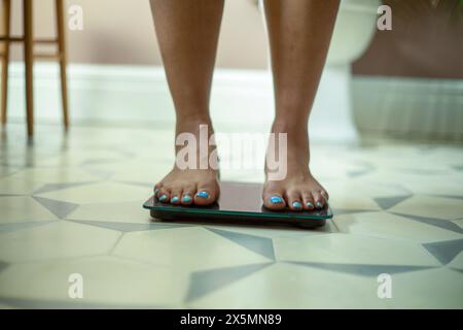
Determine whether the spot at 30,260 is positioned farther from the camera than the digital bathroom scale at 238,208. No.
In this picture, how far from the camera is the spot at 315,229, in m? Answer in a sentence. From the viewpoint of this photo, the spot at 315,229 is 1.194 m away.
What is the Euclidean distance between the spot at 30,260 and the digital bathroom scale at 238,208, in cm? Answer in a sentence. The distance from the spot at 30,260 to the digital bathroom scale at 238,208 is 33.3 cm.
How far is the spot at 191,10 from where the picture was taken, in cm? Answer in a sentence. The spot at 191,10 lies at roughly 123.7 cm from the camera.
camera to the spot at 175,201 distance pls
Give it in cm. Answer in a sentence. The spot at 175,201 lies at roughly 120.3 cm from the camera.
